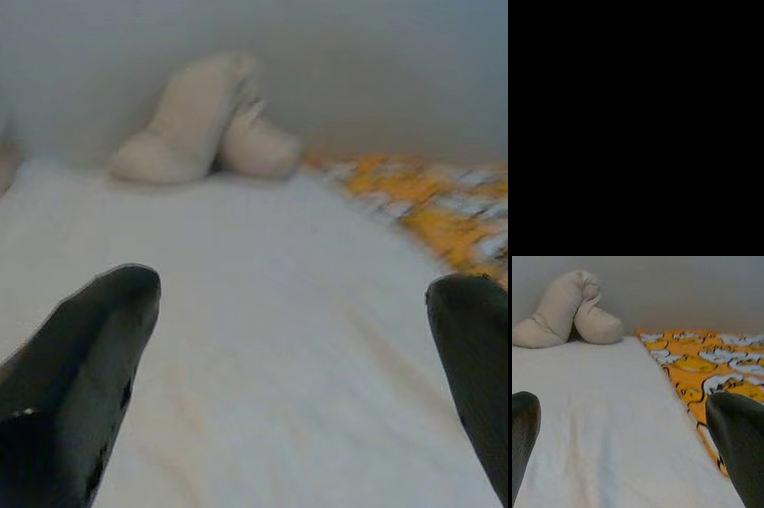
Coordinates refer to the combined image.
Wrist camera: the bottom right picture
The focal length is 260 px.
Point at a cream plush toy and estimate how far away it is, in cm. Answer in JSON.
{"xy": [566, 310], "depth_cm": 102.6}
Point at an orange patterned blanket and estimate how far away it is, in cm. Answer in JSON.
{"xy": [731, 363], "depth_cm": 76.2}
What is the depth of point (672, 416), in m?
0.496
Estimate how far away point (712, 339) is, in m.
1.022
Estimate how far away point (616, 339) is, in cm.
104.9
